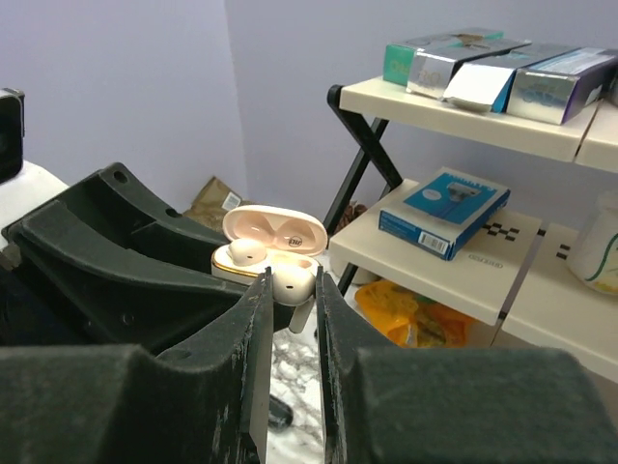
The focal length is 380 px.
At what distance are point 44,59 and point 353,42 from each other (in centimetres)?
49.3

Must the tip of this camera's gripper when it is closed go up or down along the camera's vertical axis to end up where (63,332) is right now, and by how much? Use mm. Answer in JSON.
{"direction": "down", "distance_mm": 25}

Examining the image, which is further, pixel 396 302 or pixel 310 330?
pixel 310 330

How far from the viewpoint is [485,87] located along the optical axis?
0.334 metres

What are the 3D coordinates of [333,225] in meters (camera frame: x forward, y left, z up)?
(0.552, -0.032, 0.012)

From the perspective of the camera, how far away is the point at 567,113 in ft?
1.031

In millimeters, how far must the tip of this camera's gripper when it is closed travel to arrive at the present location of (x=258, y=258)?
36

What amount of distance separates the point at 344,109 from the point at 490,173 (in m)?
0.325

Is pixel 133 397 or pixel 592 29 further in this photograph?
pixel 592 29

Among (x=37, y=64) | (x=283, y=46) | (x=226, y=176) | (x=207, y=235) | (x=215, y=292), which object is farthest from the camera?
(x=226, y=176)

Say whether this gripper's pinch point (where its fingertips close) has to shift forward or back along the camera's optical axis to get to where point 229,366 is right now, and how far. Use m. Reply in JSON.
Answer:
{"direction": "back", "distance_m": 0.083}

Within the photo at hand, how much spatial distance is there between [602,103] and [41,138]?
2.465 feet

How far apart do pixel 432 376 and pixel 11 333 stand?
0.221 m

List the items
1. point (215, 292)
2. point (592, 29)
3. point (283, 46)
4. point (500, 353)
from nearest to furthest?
point (500, 353) → point (215, 292) → point (592, 29) → point (283, 46)

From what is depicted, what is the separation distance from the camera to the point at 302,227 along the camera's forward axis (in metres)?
0.188

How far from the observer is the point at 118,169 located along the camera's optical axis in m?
0.203

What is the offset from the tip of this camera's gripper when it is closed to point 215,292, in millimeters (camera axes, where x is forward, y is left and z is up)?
(22, 37, -7)

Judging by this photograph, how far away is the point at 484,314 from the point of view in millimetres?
425

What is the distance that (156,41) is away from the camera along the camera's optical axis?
2.271ft

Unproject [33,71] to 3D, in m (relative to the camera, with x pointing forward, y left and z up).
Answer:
(0.555, 0.412, 0.241)

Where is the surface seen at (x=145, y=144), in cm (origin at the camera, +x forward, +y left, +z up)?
(74.0, 32.7, 17.6)

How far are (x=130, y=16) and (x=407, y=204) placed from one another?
56.2 centimetres

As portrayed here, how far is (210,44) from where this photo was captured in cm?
78.6

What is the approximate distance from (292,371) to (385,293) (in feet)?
0.660

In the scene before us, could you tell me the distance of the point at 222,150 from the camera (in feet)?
2.980

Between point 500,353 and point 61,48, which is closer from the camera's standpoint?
point 500,353

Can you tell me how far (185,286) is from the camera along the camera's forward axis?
168 mm
